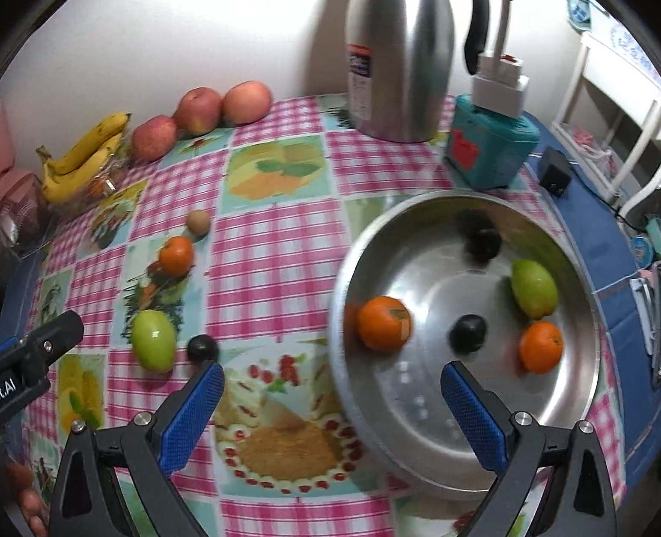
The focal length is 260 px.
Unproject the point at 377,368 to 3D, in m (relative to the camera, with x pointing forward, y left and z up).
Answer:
(0.164, -0.031, -0.066)

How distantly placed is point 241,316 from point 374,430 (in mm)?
127

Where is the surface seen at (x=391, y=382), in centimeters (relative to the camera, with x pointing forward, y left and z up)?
(16.1, -4.1, -7.6)

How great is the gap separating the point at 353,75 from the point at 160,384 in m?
0.361

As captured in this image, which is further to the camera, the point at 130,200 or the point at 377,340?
the point at 130,200

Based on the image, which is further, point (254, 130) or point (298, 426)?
point (254, 130)

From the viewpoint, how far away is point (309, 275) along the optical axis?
0.673 ft

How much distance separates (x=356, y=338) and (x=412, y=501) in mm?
125

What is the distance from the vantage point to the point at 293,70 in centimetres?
32.4

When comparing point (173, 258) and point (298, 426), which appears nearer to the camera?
point (298, 426)

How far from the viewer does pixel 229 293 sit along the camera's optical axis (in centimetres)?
20.2

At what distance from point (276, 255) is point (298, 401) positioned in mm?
117

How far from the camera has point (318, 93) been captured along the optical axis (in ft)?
1.203

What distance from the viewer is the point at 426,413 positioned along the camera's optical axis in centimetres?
15.0

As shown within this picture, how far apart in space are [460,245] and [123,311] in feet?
1.072

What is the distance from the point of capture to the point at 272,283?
8.04 inches

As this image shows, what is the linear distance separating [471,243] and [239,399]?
227 millimetres

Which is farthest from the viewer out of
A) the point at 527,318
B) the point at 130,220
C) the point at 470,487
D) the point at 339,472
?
the point at 130,220

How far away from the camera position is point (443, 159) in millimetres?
270

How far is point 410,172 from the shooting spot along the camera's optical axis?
0.840 ft

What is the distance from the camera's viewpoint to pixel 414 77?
0.215m

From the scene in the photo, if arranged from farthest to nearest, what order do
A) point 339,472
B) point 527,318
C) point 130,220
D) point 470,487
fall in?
point 130,220
point 527,318
point 339,472
point 470,487

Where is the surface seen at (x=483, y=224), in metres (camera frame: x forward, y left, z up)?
(0.202, -0.134, 0.041)
